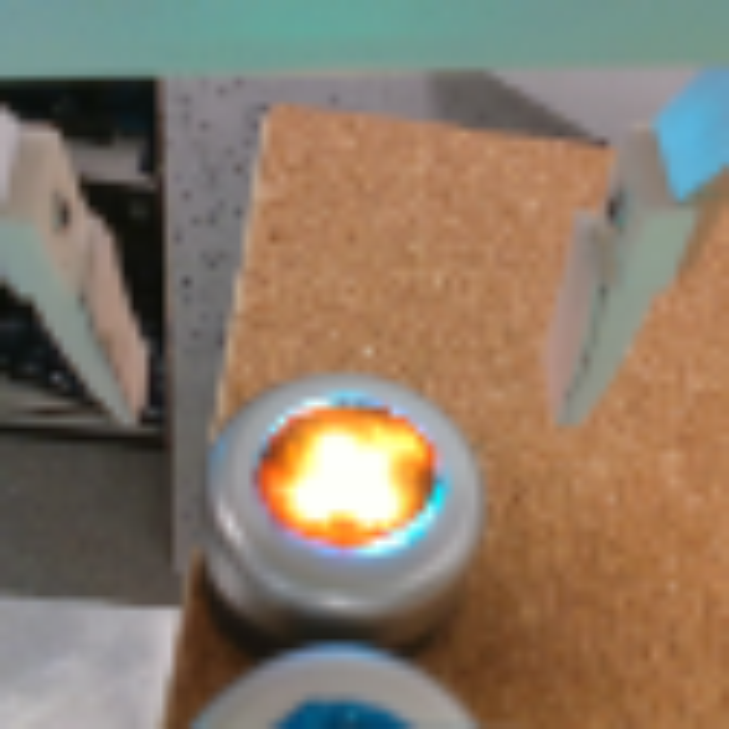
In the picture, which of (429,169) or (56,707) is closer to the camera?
(429,169)

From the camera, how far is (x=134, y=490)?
1.822m

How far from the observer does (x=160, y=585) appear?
5.542ft

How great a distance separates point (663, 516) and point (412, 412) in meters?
0.091

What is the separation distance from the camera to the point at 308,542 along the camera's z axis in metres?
0.198

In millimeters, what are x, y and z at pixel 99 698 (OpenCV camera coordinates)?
(-192, 234, 647)

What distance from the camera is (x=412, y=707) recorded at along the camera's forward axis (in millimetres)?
176

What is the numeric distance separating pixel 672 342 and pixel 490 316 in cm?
6.4

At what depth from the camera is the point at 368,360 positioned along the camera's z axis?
0.957 ft

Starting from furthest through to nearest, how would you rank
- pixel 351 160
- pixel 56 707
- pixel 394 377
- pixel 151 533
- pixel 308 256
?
pixel 151 533 > pixel 56 707 > pixel 351 160 > pixel 308 256 > pixel 394 377

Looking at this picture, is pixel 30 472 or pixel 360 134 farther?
pixel 30 472

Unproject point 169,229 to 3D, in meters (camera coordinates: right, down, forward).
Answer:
(-0.256, -0.171, 1.148)

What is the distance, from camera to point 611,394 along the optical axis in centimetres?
29.6

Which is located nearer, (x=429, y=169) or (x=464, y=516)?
(x=464, y=516)

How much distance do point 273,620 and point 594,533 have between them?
10.4 centimetres

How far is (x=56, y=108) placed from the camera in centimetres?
159.5

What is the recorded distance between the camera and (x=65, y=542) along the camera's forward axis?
5.673 feet

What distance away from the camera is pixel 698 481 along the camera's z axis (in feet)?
0.910

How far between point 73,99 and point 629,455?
1.550 m

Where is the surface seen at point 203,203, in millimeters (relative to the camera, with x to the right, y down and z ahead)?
(-207, -199, 1120)

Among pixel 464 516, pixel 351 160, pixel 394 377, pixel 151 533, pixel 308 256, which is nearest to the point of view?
pixel 464 516

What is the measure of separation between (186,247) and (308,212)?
86.0 centimetres

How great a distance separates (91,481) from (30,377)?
240mm
